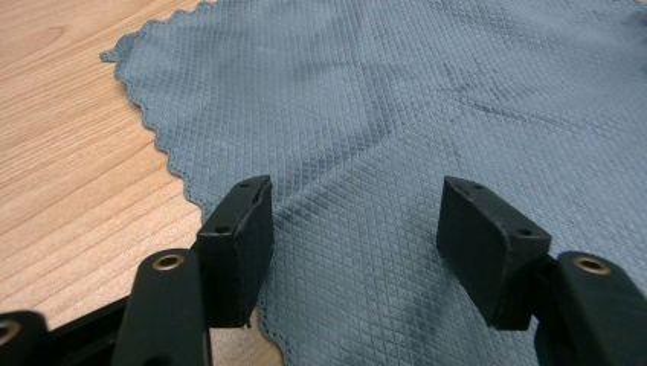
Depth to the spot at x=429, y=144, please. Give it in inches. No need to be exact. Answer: Roughly 5 inches.
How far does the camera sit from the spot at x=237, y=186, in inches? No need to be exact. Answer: Roughly 3 inches from the viewpoint.
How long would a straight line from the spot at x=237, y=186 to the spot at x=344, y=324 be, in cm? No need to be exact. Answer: Best guess: 5 centimeters.
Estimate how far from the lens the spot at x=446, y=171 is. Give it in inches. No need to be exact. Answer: That's 5 inches.
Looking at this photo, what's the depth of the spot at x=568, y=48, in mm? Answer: Around 157 millimeters.
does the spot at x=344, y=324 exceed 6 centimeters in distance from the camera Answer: yes
